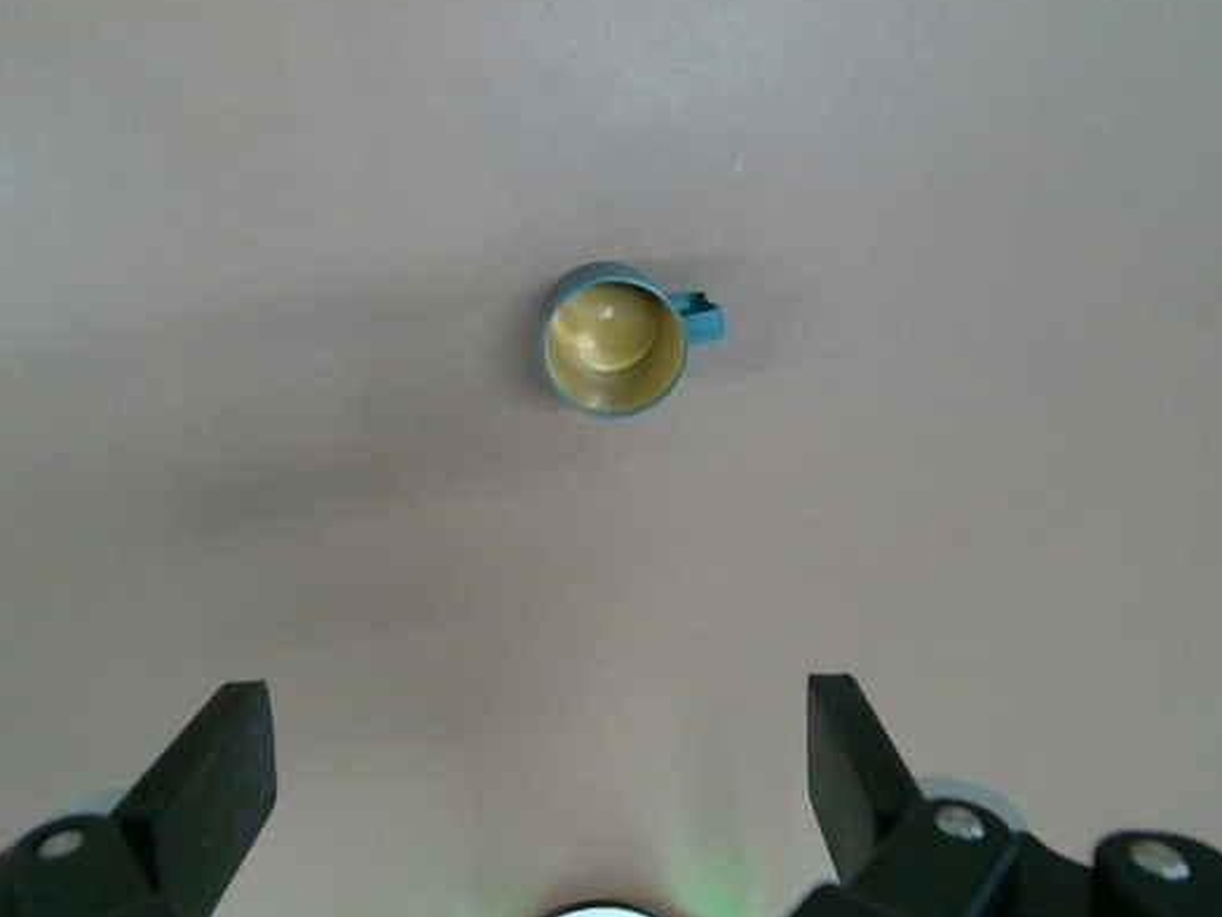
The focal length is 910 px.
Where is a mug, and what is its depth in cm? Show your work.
Location: (620, 336)
Edge pixels: (598, 414), (649, 283)
Apparent size = sqrt((649 - 598)^2 + (414 - 283)^2) = 141 px
True size: about 9.1 cm
Depth = focal length * true size / apparent size = 910 * 9.1 / 141 = 58.7 cm
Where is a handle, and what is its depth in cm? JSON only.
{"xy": [702, 317], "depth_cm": 52.5}
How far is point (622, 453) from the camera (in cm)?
62.9
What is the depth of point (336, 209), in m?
0.58
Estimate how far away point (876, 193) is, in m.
0.59
